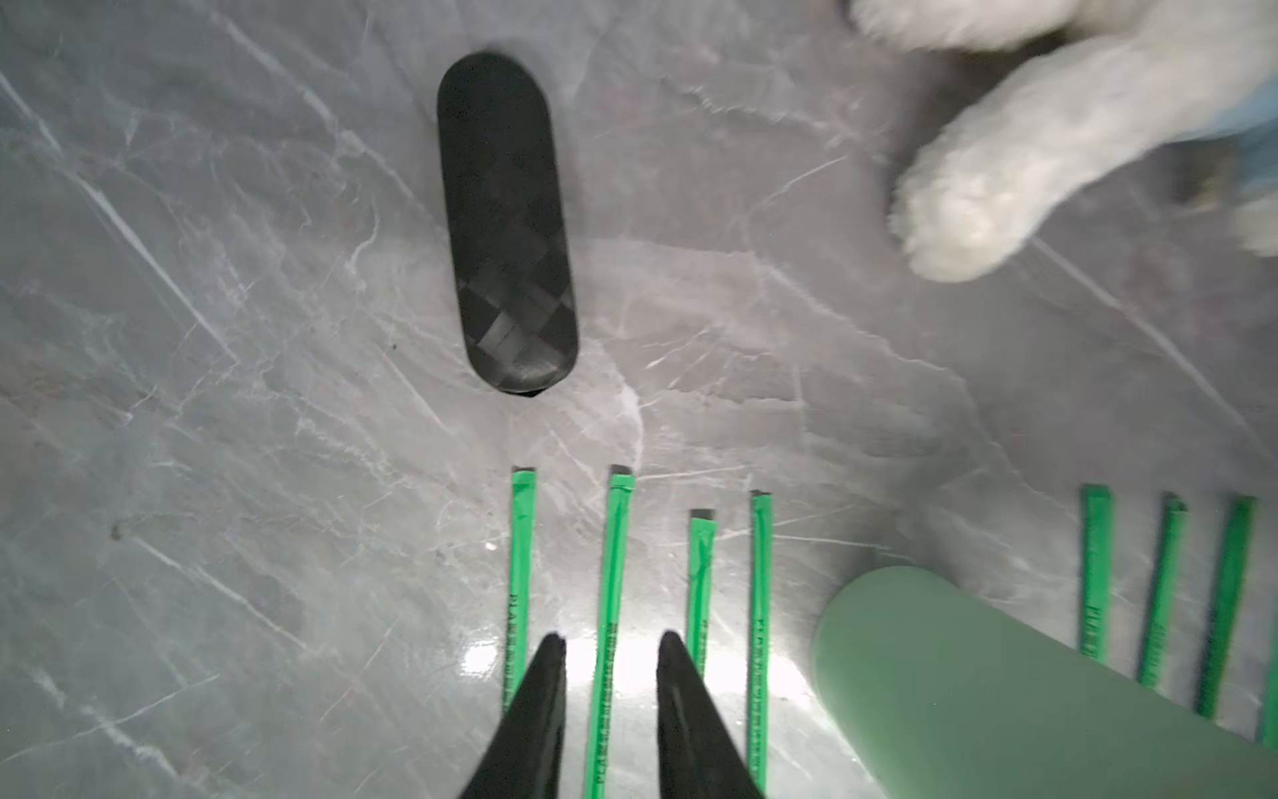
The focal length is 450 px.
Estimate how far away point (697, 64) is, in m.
0.260
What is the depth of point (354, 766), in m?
0.260
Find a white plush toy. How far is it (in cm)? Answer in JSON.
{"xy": [1129, 109], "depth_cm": 19.3}
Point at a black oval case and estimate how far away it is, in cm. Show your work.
Position in the image: (503, 204)
Edge pixels: (449, 231), (562, 216)
Span in pixels = sqrt((562 - 449)**2 + (231 - 216)**2) = 114 px
Actual span ~ 5.7 cm
Distance from the camera = focal length * actual span / span in pixels = 450 * 5.7 / 114 = 22.5 cm
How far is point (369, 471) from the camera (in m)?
0.258
